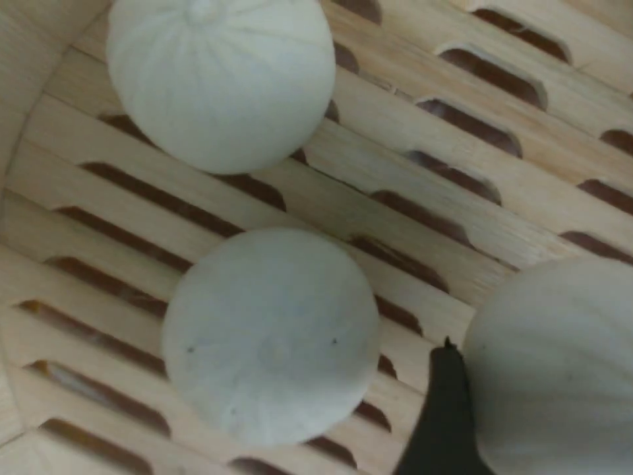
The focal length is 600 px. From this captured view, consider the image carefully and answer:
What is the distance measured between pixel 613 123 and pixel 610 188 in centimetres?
1.7

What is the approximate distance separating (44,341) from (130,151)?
54 mm

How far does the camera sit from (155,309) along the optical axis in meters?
0.160

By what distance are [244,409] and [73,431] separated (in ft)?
0.203

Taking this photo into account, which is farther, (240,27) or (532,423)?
(240,27)

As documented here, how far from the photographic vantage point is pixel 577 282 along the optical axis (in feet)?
0.349

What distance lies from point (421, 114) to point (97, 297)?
0.097m

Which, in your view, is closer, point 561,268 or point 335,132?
point 561,268

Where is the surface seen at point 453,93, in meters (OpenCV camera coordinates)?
(0.036, -0.038, 0.155)

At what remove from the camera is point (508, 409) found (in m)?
0.100

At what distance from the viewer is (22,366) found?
162 millimetres

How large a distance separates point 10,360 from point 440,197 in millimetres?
119

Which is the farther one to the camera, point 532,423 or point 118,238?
point 118,238

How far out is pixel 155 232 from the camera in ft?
0.518

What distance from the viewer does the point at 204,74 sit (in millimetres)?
127

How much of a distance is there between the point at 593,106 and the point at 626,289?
6.7 centimetres

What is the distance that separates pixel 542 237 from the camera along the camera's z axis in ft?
0.504

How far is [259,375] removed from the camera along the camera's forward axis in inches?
4.96

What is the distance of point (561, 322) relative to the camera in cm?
10.1

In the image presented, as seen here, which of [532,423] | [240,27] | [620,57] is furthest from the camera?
[620,57]

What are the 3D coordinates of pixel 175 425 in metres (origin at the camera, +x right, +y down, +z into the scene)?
(-0.037, 0.050, 0.160)

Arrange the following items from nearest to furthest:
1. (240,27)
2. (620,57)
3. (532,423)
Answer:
1. (532,423)
2. (240,27)
3. (620,57)

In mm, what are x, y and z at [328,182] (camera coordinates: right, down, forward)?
(3, -14, 157)
